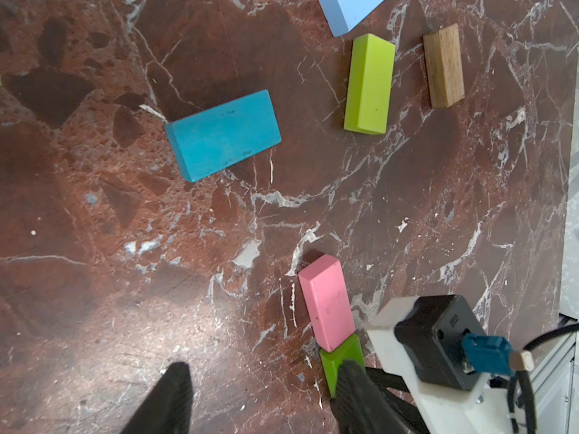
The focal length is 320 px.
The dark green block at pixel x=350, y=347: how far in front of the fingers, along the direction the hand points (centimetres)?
around 10.7 centimetres

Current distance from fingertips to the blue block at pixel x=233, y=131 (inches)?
around 4.6 inches

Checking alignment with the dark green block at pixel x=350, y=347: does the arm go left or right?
right

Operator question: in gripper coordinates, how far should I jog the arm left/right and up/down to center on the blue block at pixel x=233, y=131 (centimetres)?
left 1.7 centimetres, up 3.8 centimetres

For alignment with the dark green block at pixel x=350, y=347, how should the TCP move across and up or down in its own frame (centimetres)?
right 6.5 centimetres, down 11.8 centimetres

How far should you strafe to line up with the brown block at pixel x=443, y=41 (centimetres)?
right 14.7 centimetres

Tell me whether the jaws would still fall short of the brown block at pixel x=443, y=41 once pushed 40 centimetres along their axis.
nope

